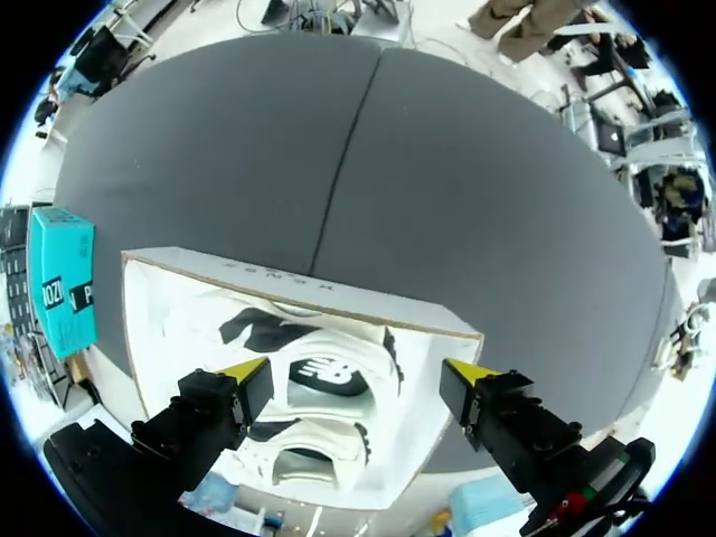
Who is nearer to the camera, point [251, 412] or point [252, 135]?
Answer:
Point [251, 412]
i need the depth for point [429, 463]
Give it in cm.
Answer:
Approx. 30.4 centimeters
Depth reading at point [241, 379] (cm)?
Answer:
Approx. 7.7 centimeters
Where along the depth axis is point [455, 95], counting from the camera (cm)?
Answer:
Approx. 23.7 centimeters
